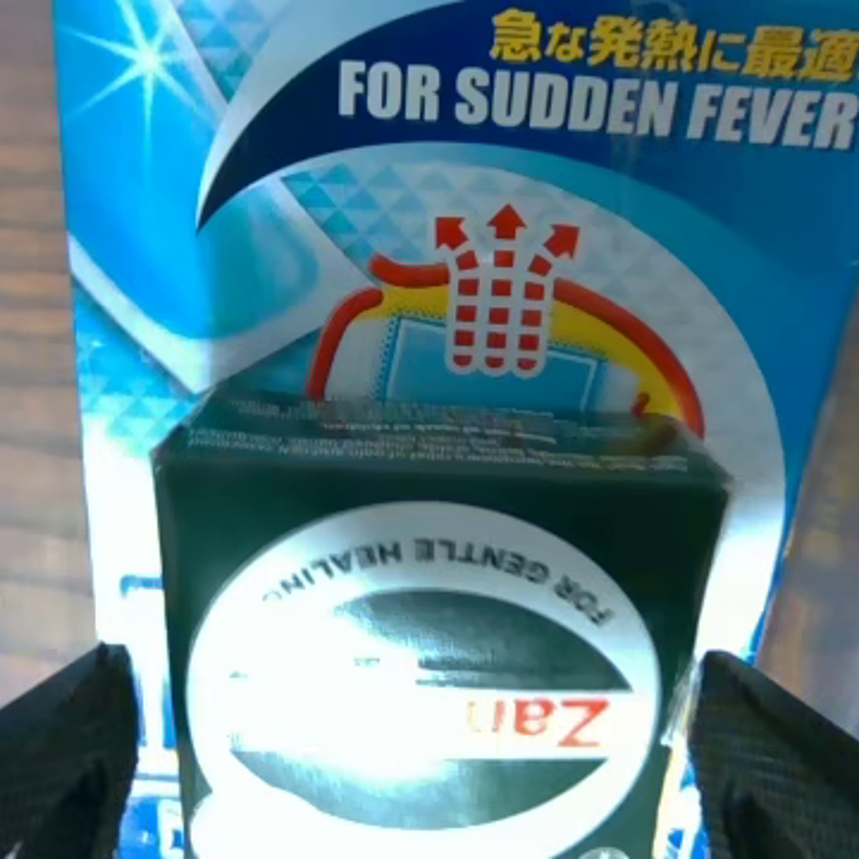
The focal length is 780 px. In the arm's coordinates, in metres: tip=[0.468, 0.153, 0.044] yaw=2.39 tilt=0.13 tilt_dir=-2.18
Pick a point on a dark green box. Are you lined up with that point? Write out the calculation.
Dark green box: pixel (445, 573)
Spot straight below the gripper: (411, 710)
Gap right in the picture ≈ 0.004 m
Gap up in the picture ≈ 0.021 m
Picture right, in the arm's axes = (cos(yaw), sin(yaw)) = (cos(2.39), sin(2.39)) = (-0.731, 0.683)
Picture up, in the arm's axes = (-sin(yaw), cos(yaw)) = (-0.683, -0.731)
Move = gap right × picture right + gap up × picture up = 0.004 × (-0.731, 0.683) + 0.021 × (-0.683, -0.731) = (-0.017, -0.013) m
Target = tip + move = (0.468, 0.153) + (-0.017, -0.013) = (0.451, 0.140) m
Distance to move = √((-0.017)² + (-0.013)²) = 0.021 m
Lined up (within 0.02 m)? 0.021 ≥ 0.02, so no
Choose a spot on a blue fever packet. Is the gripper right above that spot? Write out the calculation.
Blue fever packet: pixel (492, 218)
Spot straight below the gripper: (411, 710)
Gap right in the picture ≈ 0.009 m
Gap up in the picture ≈ 0.058 m
Picture right, in the arm's axes = (cos(yaw), sin(yaw)) = (cos(2.39), sin(2.39)) = (-0.731, 0.683)
Picture up, in the arm's axes = (-sin(yaw), cos(yaw)) = (-0.683, -0.731)
Move = gap right × picture right + gap up × picture up = 0.009 × (-0.731, 0.683) + 0.058 × (-0.683, -0.731) = (-0.046, -0.036) m
Target = tip + move = (0.468, 0.153) + (-0.046, -0.036) = (0.422, 0.117) m
Distance to move = √((-0.046)² + (-0.036)²) = 0.058 m
Lined up (within 0.02 m)? 0.058 ≥ 0.02, so no
